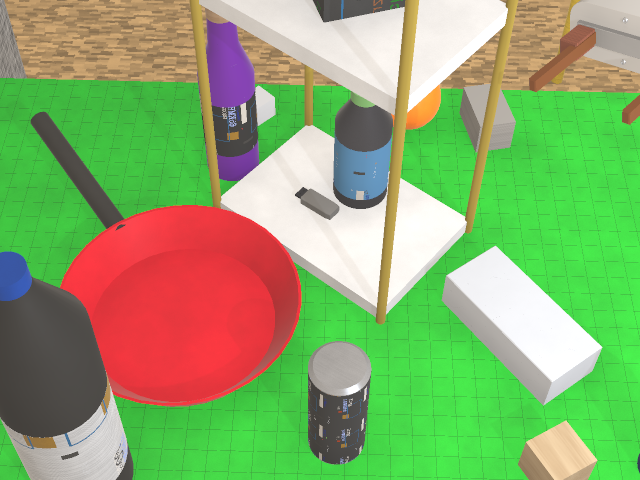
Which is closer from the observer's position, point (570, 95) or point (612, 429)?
point (612, 429)

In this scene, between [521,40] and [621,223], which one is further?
[521,40]

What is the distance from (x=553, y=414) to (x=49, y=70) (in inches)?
71.50

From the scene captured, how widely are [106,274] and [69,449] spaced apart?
0.284m

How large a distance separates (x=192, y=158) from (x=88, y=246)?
19.3 centimetres

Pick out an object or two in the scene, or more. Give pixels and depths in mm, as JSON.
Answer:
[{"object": "box", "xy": [520, 324], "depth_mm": 965}, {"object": "pan", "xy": [178, 293], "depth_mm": 1034}]

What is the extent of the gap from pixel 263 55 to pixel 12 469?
1.702 m

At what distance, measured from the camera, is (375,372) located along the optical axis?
38.67 inches

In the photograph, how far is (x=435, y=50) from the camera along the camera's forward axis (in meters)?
0.822

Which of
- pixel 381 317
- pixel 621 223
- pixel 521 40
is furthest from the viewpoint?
pixel 521 40

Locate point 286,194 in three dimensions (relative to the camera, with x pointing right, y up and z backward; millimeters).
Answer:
(-37, 50, -1102)

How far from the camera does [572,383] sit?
97.1 cm

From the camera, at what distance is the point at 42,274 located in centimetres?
105.3

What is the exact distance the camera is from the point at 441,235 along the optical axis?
42.03 inches

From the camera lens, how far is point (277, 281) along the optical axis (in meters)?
1.025

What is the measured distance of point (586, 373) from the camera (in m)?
0.977

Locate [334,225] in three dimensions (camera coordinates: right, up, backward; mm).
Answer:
(16, 16, -1075)

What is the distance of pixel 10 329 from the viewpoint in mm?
685
